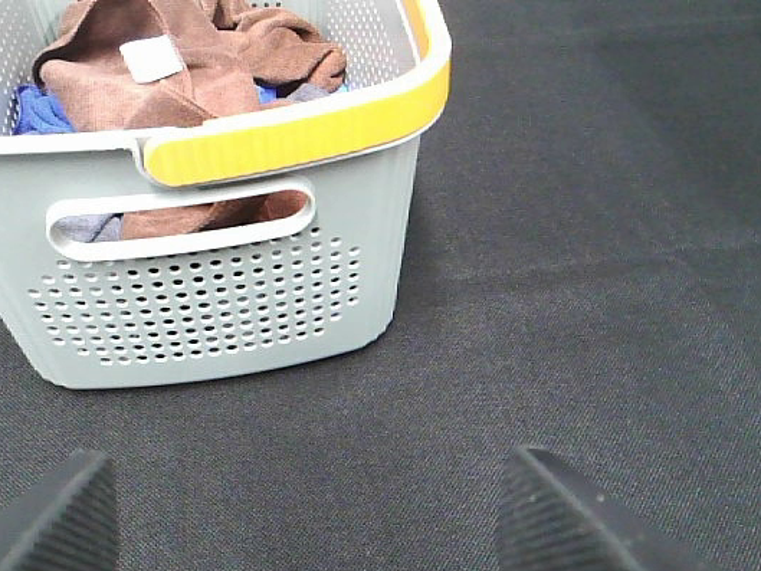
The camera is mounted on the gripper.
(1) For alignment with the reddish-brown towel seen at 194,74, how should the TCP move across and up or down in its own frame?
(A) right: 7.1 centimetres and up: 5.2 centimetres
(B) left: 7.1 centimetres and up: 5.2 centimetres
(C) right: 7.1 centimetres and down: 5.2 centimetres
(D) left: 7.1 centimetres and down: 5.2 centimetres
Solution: (B)
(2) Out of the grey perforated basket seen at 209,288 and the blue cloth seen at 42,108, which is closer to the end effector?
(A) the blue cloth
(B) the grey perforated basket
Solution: (B)
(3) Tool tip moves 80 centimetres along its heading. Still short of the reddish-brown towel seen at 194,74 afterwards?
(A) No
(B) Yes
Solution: (A)
